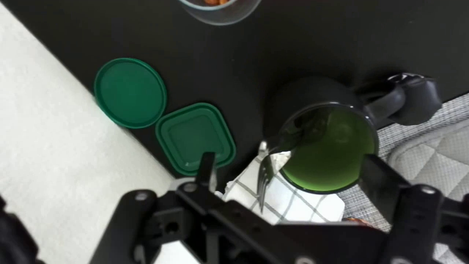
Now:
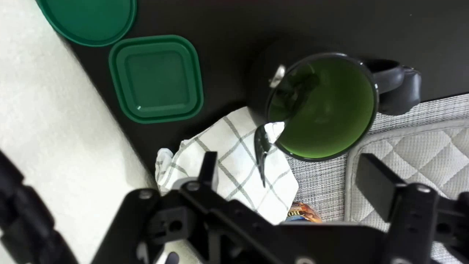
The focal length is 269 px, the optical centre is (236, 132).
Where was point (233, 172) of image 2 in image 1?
[274, 205]
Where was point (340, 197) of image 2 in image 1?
hidden
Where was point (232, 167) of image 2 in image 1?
[271, 200]
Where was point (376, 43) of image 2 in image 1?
[382, 58]
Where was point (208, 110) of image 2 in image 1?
[242, 154]
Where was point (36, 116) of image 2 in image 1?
[113, 197]
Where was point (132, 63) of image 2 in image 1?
[173, 132]
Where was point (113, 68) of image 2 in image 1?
[161, 139]
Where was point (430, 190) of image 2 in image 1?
on the gripper
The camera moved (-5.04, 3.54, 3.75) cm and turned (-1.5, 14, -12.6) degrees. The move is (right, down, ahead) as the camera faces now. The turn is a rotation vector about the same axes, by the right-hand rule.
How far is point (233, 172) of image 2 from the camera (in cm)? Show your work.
Same point in image 1: (274, 205)
Lens distortion: small
With the camera's turn undone = (274, 205) rotated by (1.5, -14, 12.6) degrees = (192, 197)
Parallax in x = 192 − 233 = -41 px
Pixels from centre = 192 − 236 = -44 px
Depth = (focal length × move right − pixels from centre × move ahead) ÷ parallax = (269 × (-5.04) − (-44) × 3.75) ÷ (-41) = (-1355.76 − (-165)) ÷ (-41) = -1190.76 ÷ (-41) = 29.0 cm
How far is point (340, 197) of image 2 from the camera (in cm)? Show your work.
Same point in image 1: hidden, so can't triangulate
Depth by eye ≈ 36.9 cm
